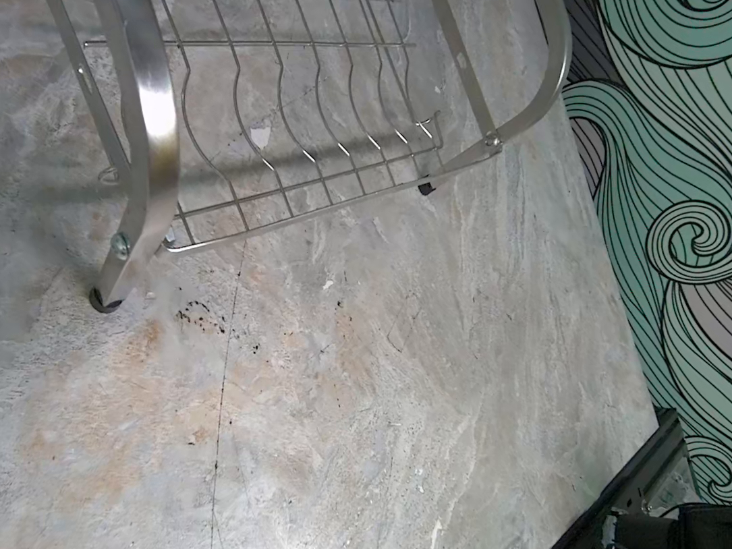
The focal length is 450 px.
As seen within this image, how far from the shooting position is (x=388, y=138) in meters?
0.437

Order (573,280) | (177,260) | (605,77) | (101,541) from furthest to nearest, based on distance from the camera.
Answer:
1. (605,77)
2. (573,280)
3. (177,260)
4. (101,541)

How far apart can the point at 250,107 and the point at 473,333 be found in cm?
27.4

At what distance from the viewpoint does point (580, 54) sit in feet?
2.580

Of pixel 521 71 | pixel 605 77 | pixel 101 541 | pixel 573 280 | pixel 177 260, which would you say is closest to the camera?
pixel 101 541

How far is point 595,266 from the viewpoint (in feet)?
2.210

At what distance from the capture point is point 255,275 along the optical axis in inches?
11.92

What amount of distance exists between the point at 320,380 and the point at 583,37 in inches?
28.11

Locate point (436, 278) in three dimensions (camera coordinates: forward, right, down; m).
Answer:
(0.432, 0.062, 0.006)

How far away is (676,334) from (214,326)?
72.2 centimetres

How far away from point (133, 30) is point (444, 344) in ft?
1.123

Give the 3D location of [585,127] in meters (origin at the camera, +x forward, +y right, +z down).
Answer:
(0.792, 0.341, -0.212)

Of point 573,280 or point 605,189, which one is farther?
point 605,189

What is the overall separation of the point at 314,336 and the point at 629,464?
0.494 m

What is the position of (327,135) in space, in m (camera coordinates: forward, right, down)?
(0.384, -0.034, -0.104)

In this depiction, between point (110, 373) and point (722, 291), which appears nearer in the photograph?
point (110, 373)

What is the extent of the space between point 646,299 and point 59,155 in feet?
2.607

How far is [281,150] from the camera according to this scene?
34.7cm

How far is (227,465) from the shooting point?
25.4cm

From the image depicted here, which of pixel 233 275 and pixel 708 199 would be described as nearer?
pixel 233 275

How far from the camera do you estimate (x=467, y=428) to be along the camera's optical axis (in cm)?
40.7

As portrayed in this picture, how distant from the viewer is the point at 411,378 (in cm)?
37.6

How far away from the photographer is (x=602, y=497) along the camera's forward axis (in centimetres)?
53.0
